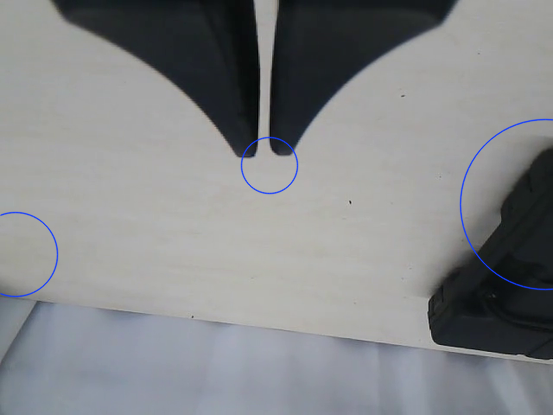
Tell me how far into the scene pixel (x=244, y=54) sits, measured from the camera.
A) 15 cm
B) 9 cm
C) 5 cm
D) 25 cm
B)
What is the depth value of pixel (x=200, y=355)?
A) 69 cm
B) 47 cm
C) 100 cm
A)
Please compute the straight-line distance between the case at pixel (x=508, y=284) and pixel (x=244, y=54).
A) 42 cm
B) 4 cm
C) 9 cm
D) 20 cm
A)
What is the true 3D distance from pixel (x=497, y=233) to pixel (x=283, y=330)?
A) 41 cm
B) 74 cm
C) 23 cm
A)
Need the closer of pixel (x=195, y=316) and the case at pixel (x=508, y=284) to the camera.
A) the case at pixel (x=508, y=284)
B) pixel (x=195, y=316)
A)
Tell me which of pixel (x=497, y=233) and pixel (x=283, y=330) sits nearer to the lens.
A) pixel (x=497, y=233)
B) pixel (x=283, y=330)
A)
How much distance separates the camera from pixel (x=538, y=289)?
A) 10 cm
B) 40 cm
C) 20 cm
B)
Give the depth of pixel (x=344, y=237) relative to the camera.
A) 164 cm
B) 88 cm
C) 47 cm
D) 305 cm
C)
